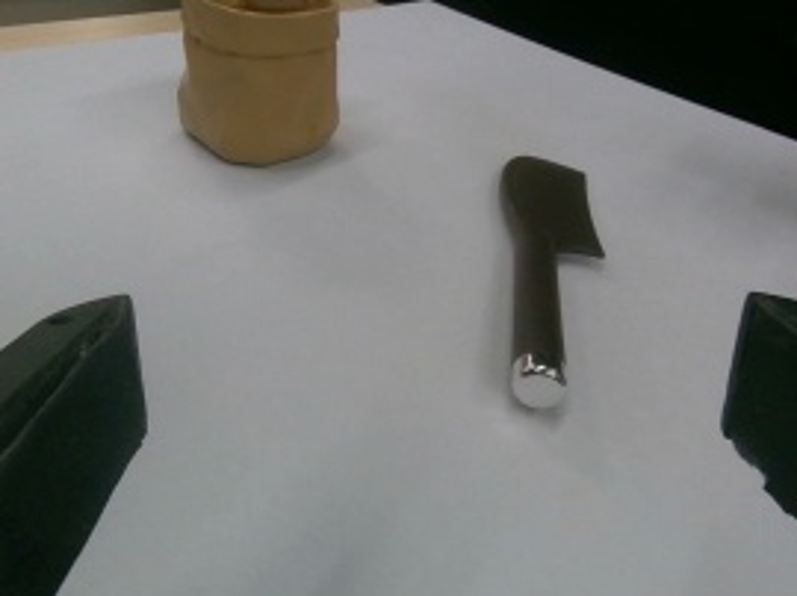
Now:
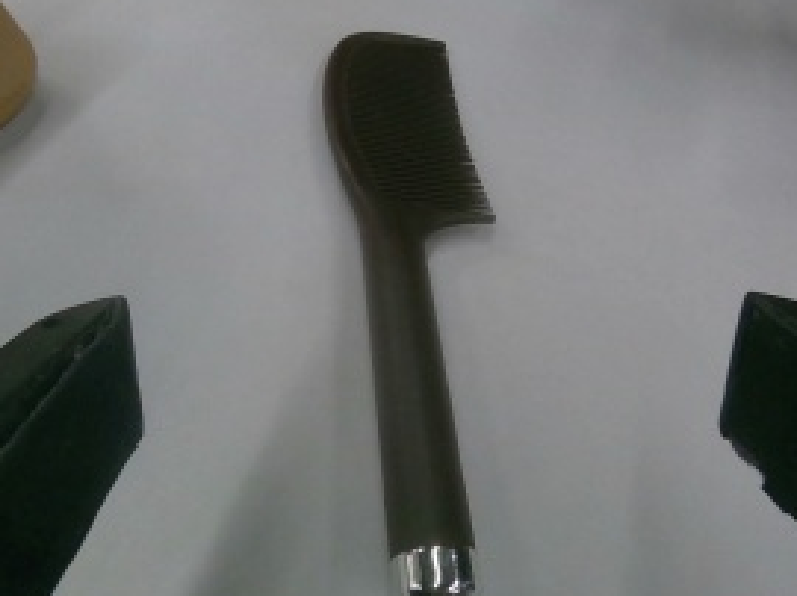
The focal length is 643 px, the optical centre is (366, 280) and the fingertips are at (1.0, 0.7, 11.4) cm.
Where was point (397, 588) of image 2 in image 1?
[513, 381]
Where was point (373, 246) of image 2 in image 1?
[521, 251]
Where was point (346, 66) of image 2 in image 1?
[518, 167]
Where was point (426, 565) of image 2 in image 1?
[535, 359]
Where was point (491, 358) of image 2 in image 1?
[591, 323]
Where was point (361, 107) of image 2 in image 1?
[525, 186]
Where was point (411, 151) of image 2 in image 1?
[554, 213]
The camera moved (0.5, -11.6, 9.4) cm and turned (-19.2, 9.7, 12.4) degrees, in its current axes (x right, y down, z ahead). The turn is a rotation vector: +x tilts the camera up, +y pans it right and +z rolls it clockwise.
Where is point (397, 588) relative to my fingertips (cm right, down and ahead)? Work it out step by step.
In image 1: (513, 381)
Lens distortion: small
Corrected for the turn = (513, 381) rotated by (19.2, -9.7, -12.4) degrees = (397, 143)
Parallax in y = 143 - 588 = -445 px
Pixels from centre = 143 - 280 = -137 px
Depth = (focal length * move down - pixels from centre * move ahead) / parallax = (643 * (-11.6) - (-137) * 9.4) / (-445) = (-7458.8 - (-1287.8)) / (-445) = -6171 / (-445) = 13.9 cm
Right of the camera = (x - centre x) * depth / focal length = (397 - 366) * 13.9 / 643 = 0.7 cm
Down from the camera = (y - centre y) * depth / focal length = (588 - 280) * 13.9 / 643 = 6.7 cm
From the fingertips = (right, down, depth) - fingertips = (0.7, 6.7, 13.9) - (1.0, 0.7, 11.4) = (-0.3, 6.0, 2.5) cm
If I closed now, would that point be between the fingertips? no
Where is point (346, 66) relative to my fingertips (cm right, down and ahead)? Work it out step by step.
In image 1: (518, 167)
Lens distortion: small
Corrected for the turn = (518, 167) rotated by (19.2, -9.7, -12.4) degrees = (363, -95)
Parallax in y = -95 - 66 = -161 px
Pixels from centre = -95 - 280 = -375 px
Depth = (focal length * move down - pixels from centre * move ahead) / parallax = (643 * (-11.6) - (-375) * 9.4) / (-161) = (-7458.8 - (-3525)) / (-161) = -3933.8 / (-161) = 24.4 cm
Right of the camera = (x - centre x) * depth / focal length = (346 - 366) * 24.4 / 643 = -0.8 cm
Down from the camera = (y - centre y) * depth / focal length = (66 - 280) * 24.4 / 643 = -8.1 cm
From the fingertips = (right, down, depth) - fingertips = (-0.8, -8.1, 24.4) - (1.0, 0.7, 11.4) = (-1.8, -8.8, 13.0) cm
If I closed now, would that point be between the fingertips? no
